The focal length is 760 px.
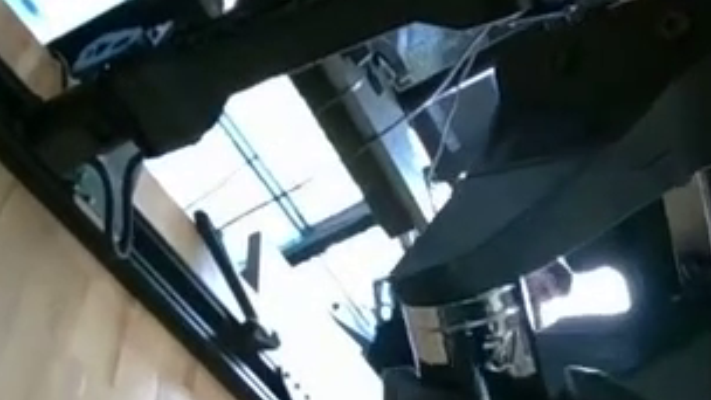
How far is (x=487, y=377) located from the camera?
9.4 centimetres

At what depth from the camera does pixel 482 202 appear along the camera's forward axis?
10.3 centimetres

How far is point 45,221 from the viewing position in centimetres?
57.4

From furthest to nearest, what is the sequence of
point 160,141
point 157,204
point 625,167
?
1. point 157,204
2. point 160,141
3. point 625,167

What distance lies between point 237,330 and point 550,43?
629 mm

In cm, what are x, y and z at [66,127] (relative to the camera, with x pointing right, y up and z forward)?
(-20.5, 5.0, 58.0)

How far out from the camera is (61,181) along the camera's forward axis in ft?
1.93

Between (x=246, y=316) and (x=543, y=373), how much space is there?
672 mm

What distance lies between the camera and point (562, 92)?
5.22 inches

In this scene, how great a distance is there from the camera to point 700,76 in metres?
0.11

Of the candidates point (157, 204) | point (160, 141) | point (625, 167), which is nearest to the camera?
point (625, 167)

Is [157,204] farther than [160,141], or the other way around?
[157,204]

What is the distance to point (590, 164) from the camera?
10.1 centimetres

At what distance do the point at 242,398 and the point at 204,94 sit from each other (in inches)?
11.59

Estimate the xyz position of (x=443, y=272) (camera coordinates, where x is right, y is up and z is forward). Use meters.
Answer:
(0.011, -0.009, 0.091)

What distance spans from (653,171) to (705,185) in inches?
1.75

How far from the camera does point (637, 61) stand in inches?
4.91

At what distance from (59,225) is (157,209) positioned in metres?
0.13

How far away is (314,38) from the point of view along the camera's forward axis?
1.690ft

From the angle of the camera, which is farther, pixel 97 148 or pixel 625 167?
pixel 97 148

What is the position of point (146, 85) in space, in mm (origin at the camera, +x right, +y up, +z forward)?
(-144, 79, 560)
